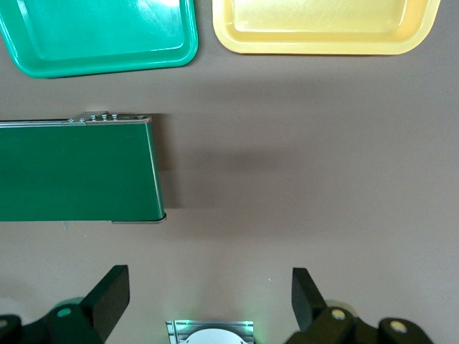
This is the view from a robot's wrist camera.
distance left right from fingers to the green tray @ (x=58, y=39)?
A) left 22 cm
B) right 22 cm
A)
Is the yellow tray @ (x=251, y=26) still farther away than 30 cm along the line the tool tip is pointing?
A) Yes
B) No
B)
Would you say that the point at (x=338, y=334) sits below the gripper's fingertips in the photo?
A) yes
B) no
A)
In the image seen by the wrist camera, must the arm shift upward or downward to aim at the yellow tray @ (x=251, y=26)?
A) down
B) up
B)
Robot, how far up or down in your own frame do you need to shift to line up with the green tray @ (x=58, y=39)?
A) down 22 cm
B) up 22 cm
B)
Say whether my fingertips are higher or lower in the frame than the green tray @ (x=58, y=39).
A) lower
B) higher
A)
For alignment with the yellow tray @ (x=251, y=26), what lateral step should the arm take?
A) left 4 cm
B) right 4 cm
B)
